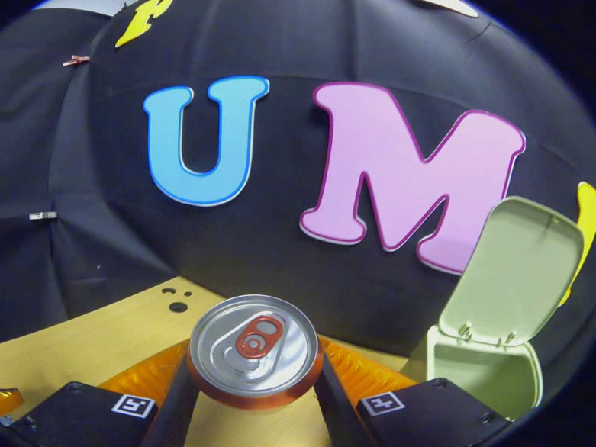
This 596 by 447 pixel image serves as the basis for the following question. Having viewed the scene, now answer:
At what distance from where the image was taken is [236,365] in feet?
0.256

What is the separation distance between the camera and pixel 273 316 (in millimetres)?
99

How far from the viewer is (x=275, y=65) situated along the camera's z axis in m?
0.348

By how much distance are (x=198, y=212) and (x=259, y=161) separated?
20.6cm

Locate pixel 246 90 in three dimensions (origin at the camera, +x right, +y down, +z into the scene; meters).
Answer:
(-0.080, -0.274, 0.375)

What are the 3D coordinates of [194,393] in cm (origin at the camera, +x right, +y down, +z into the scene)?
(-4.5, 9.3, 8.3)

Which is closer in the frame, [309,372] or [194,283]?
[309,372]

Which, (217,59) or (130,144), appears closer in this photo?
(217,59)

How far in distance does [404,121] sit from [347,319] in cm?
45.6

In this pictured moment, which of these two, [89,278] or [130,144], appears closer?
[130,144]

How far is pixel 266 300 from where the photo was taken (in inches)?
4.10

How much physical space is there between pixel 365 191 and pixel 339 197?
44 mm

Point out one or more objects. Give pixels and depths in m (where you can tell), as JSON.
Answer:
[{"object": "pop can", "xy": [254, 348], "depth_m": 0.085}, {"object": "garbage bin", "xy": [485, 380]}]

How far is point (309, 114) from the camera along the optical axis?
1.200ft

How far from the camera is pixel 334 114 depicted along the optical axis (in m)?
0.351

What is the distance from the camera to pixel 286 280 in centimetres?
52.0

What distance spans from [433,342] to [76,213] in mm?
935

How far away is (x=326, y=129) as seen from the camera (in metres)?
0.366
